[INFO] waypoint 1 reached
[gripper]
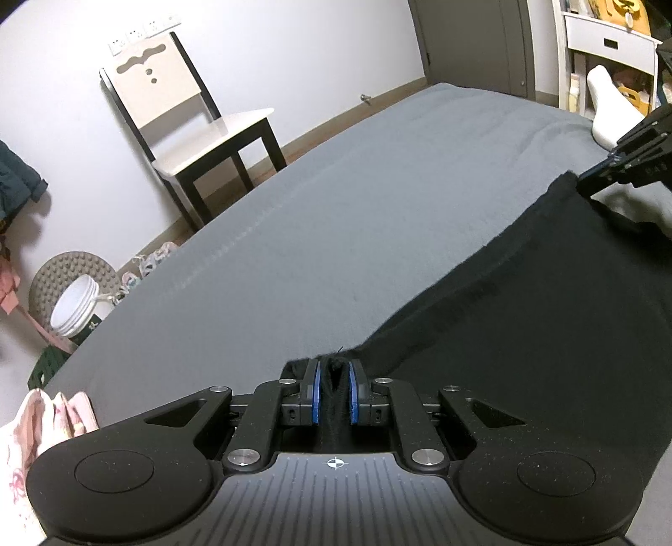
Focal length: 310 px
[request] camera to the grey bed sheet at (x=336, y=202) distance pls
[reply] Approximately 32.8 centimetres
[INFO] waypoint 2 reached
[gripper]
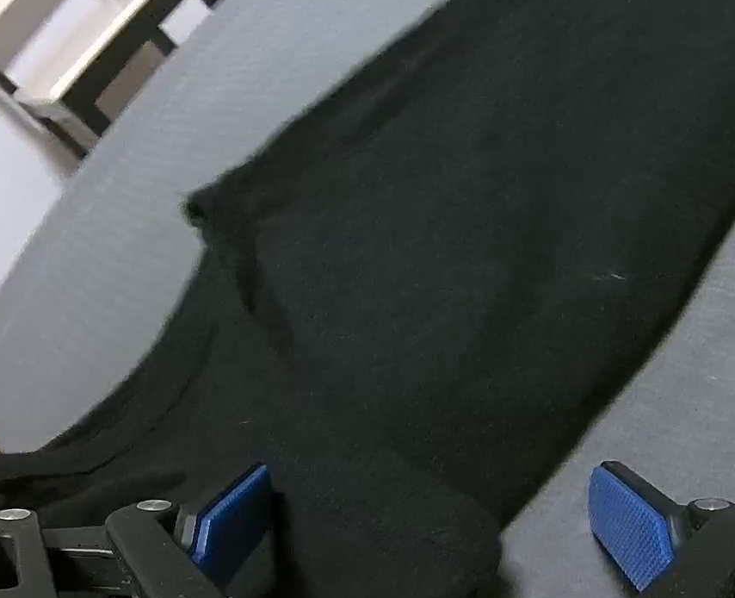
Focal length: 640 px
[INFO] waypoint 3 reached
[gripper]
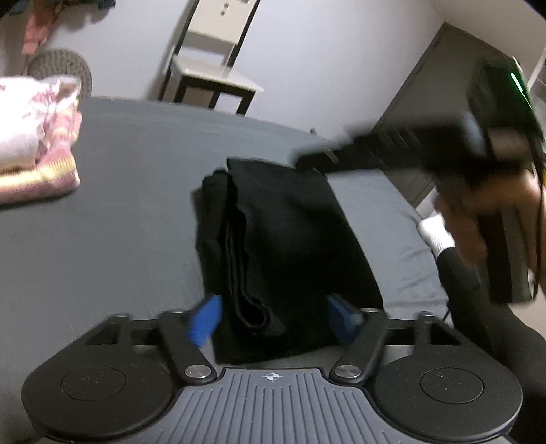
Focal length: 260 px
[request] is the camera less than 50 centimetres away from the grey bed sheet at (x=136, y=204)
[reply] Yes
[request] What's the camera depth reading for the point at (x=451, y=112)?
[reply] Approximately 166.4 centimetres
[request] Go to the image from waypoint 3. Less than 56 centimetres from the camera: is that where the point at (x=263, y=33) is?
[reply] No
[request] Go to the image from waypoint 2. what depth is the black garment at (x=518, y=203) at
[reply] Approximately 20.5 centimetres
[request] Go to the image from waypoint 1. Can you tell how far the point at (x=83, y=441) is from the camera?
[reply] Approximately 5.4 centimetres
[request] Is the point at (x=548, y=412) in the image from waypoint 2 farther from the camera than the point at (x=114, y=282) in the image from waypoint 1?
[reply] No
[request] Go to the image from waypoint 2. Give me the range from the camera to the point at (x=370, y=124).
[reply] Approximately 26.9 centimetres
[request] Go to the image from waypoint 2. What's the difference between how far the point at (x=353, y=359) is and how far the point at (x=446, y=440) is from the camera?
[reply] Approximately 3.0 centimetres
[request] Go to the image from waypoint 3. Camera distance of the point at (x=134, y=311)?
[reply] Approximately 15.3 centimetres
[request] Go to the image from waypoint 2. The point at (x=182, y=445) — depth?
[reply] Approximately 22.0 centimetres
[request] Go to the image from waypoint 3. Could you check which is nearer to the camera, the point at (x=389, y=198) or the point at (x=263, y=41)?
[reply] The point at (x=389, y=198)
